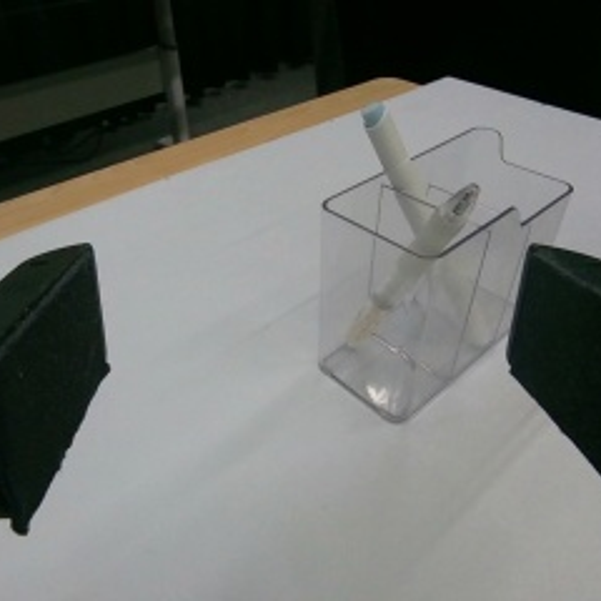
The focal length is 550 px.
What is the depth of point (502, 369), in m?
0.300
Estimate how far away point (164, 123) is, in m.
2.438
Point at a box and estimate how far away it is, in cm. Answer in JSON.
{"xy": [439, 284], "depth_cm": 22.2}
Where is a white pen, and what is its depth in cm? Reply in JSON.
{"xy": [399, 159], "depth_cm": 25.1}
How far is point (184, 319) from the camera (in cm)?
34.2
